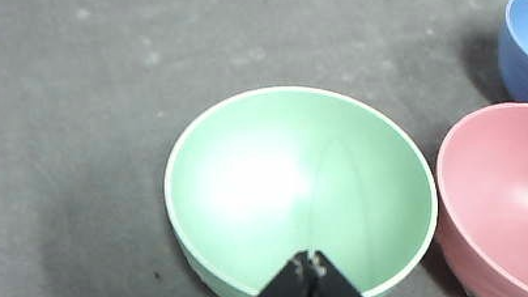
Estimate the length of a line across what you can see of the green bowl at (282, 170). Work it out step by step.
Physical size ≈ 15.0 cm
Opposite edges: (166, 203), (434, 187)
Size in pixels = √((434 − 166)² + (203 − 187)²) = 268 px
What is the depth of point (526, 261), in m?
0.406
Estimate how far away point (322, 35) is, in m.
0.542
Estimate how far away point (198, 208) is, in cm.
35.1
